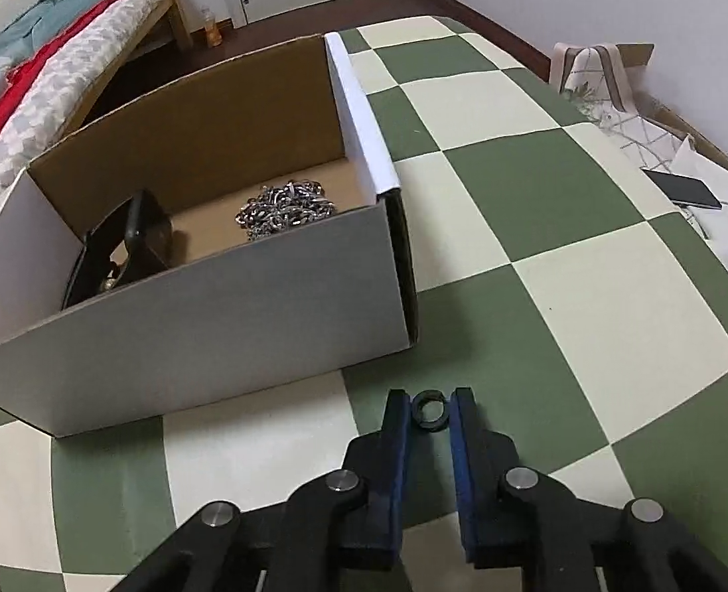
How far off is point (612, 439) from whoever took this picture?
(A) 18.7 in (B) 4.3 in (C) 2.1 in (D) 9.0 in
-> B
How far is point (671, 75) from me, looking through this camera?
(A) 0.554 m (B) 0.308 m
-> A
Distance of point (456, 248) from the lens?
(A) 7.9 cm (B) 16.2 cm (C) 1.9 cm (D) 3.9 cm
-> B
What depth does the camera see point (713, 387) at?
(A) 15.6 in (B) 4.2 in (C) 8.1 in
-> B
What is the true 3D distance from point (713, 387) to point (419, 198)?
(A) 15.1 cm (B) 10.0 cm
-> A
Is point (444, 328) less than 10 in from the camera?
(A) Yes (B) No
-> A
